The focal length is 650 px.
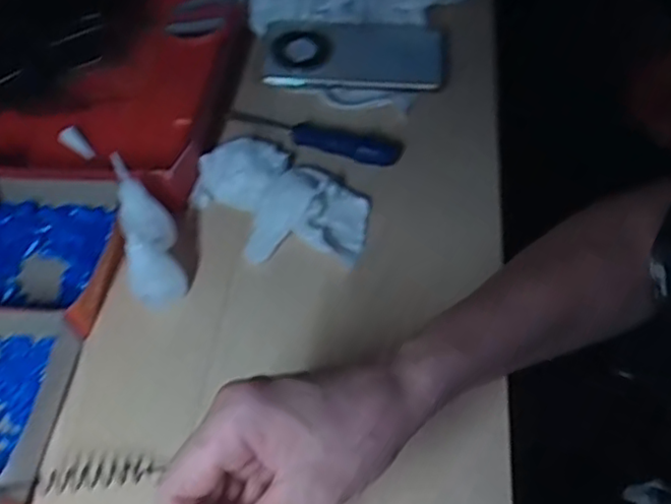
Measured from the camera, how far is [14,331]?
0.454 metres

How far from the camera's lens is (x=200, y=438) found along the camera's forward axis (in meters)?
0.281

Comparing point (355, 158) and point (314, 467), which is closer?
point (314, 467)

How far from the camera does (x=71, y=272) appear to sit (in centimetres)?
47.9

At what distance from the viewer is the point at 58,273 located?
48.0 centimetres

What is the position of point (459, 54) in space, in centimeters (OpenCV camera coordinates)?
(11.0, -17.6, 58.2)

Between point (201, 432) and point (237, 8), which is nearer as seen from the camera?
point (201, 432)

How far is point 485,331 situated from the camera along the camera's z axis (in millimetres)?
328

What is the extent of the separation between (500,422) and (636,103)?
59.6cm

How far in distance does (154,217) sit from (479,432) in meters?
0.263

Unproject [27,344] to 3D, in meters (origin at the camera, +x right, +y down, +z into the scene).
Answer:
(-0.212, 0.064, 0.449)

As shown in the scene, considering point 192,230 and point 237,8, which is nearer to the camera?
point 192,230

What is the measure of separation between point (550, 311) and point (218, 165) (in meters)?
0.288

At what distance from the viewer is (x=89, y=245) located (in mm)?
482

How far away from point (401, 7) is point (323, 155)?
0.185 m

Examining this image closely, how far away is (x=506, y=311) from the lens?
338 millimetres

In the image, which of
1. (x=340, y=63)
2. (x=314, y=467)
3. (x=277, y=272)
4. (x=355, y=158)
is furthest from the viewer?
(x=340, y=63)

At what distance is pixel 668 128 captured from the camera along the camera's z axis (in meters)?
0.818

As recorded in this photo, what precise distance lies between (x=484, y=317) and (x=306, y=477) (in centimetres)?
12.0

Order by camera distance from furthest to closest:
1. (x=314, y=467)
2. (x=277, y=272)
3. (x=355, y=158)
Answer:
(x=355, y=158) > (x=277, y=272) > (x=314, y=467)

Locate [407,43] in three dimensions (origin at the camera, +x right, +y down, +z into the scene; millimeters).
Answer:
(66, -192, 600)

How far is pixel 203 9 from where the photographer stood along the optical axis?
24.88 inches
